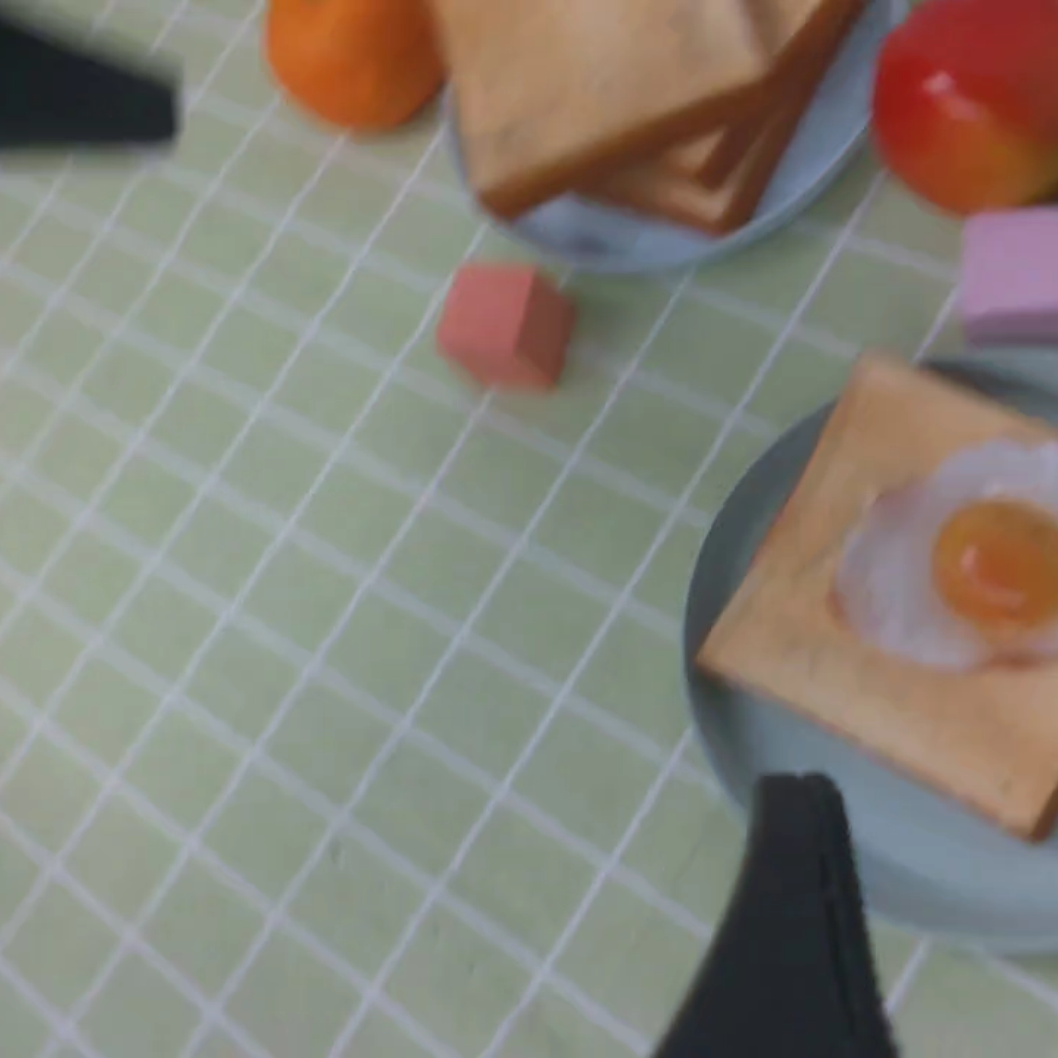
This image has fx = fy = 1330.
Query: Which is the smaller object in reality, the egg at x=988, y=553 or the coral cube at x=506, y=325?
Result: coral cube
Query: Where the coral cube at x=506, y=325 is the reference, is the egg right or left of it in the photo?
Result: right
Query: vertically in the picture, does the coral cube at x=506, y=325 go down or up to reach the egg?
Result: down
